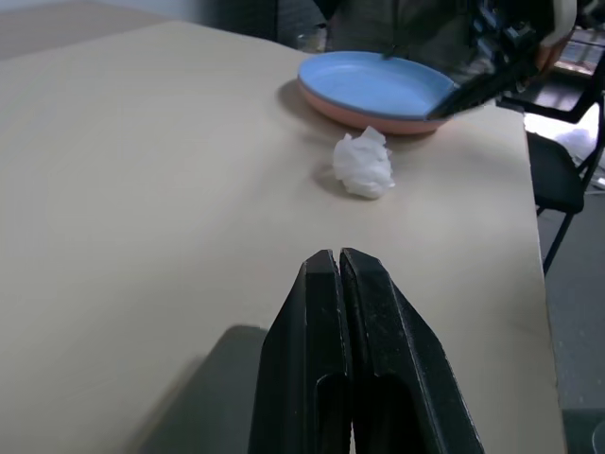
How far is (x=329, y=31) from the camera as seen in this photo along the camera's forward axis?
2.946ft

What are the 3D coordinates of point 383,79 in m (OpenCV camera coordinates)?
(0.105, -0.194, 0.489)

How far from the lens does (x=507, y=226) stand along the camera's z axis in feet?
0.966

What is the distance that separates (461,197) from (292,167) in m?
0.147

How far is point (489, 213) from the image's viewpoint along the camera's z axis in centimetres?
30.5

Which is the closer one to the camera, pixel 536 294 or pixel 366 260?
pixel 366 260

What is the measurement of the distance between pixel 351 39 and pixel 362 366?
0.931 meters

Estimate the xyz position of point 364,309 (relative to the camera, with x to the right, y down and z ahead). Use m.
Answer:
(0.011, 0.015, 0.068)

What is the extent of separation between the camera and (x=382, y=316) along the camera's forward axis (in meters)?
0.067

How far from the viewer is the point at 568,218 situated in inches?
36.11

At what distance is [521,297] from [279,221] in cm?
16.6

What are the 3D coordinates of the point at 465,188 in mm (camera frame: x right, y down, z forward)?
(143, -34, 329)

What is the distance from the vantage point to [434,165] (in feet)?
1.161

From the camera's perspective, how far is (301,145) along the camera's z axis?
0.357 metres

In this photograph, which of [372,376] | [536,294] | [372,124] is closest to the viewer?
[372,376]

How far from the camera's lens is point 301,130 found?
1.249 feet

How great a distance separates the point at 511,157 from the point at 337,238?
0.251m

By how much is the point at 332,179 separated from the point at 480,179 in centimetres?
14.3

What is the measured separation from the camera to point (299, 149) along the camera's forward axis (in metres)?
0.350

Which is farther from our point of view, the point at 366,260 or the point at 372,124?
the point at 372,124

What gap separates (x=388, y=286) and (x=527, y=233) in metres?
0.269

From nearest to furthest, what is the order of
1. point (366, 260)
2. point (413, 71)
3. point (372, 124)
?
point (366, 260), point (372, 124), point (413, 71)
